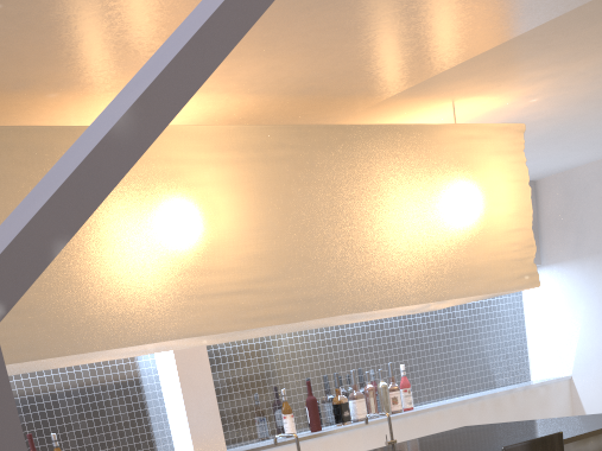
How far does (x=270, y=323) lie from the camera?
7.93 feet

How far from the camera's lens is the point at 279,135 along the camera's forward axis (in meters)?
2.54

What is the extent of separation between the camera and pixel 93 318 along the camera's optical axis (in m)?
2.15

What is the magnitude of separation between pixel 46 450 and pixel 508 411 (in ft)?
6.54

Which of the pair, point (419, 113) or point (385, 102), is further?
point (419, 113)

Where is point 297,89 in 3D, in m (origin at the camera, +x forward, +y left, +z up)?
(2.56, 0.01, 0.27)

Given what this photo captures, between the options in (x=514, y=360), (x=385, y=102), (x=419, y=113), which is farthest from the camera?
(x=514, y=360)

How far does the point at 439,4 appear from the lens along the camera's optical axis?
218 cm

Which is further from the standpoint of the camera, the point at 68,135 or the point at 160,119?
the point at 68,135

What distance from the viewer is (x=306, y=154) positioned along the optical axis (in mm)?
2578

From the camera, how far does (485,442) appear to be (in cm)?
273

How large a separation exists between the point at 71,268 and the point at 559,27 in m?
1.16

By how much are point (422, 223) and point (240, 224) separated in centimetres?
56

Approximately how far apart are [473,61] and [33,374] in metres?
1.58

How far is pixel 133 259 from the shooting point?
7.34 feet

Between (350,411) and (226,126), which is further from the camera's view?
(350,411)

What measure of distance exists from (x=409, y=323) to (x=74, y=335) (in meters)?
2.34

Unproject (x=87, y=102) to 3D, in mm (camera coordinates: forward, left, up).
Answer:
(2344, 436, 223)

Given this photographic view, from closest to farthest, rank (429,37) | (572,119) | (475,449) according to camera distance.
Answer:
(429,37) < (475,449) < (572,119)

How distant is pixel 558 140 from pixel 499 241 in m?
1.01

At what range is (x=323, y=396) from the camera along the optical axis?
392 cm

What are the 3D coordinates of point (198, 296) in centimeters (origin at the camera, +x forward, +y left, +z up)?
(232, 22, -14)

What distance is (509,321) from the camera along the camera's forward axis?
183 inches
